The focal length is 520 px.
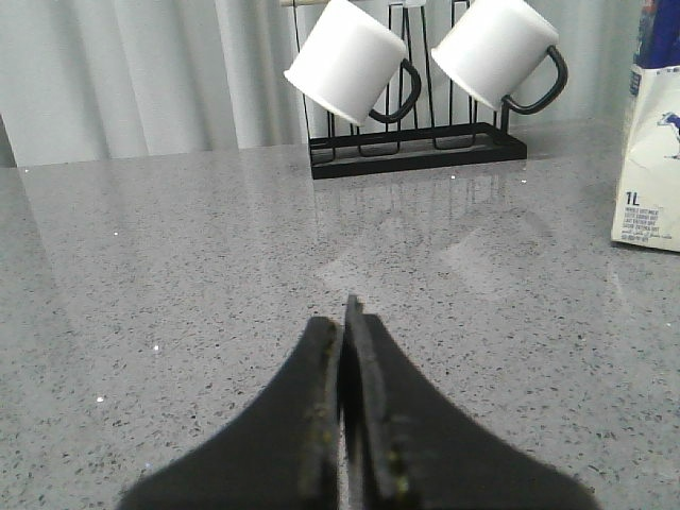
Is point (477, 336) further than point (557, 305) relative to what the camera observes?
No

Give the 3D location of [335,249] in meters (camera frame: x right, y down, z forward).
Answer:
(-0.004, 0.011, 0.383)

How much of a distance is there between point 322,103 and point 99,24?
0.35 m

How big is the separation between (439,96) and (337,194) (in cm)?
24.3

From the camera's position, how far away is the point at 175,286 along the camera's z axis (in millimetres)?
349

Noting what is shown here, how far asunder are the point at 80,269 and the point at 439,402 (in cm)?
37.1

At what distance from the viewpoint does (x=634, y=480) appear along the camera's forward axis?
18.6 cm

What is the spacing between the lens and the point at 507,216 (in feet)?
1.37

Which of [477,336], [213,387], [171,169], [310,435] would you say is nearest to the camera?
[310,435]

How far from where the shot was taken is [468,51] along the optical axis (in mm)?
495

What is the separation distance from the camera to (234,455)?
0.203 ft

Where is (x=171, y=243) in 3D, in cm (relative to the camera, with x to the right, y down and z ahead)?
(-13.4, 0.8, 41.7)

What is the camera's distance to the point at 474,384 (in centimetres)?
23.8

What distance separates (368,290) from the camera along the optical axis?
32.3 centimetres

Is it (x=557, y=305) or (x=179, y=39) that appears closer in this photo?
(x=557, y=305)

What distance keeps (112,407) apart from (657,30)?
13.58 inches

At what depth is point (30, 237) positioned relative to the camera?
0.45 m

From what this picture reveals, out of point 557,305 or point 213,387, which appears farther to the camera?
point 557,305

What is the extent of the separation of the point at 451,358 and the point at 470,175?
11.76 inches

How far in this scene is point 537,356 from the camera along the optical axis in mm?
253

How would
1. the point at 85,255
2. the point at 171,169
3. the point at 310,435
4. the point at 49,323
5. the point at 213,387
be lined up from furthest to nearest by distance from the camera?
1. the point at 171,169
2. the point at 85,255
3. the point at 49,323
4. the point at 213,387
5. the point at 310,435

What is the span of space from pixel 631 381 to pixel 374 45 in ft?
1.14

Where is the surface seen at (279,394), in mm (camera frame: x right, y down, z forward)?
(-9, 24, 79)
